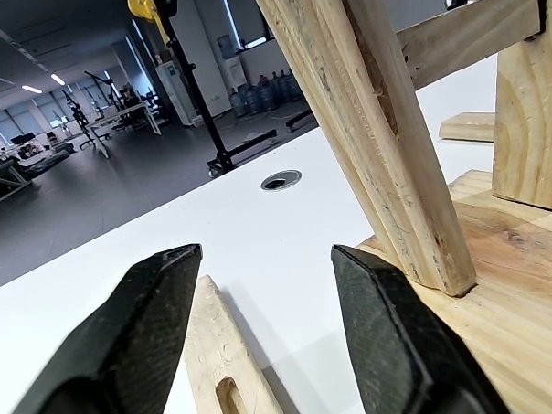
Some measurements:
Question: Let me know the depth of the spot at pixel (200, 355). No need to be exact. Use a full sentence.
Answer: In camera coordinates, the spot at pixel (200, 355) has a depth of 16 centimetres.

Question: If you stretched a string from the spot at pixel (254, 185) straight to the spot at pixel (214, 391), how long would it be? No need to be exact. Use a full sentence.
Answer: The actual distance between the spot at pixel (254, 185) and the spot at pixel (214, 391) is close to 29 centimetres.

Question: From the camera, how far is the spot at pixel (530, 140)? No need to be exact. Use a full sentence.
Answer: In camera coordinates, the spot at pixel (530, 140) has a depth of 17 centimetres.

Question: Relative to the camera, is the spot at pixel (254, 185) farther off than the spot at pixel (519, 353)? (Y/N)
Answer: Y

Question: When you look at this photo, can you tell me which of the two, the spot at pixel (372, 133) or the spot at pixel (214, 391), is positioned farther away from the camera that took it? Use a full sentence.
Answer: Between the spot at pixel (372, 133) and the spot at pixel (214, 391), the greater distance from the camera belongs to the spot at pixel (214, 391).

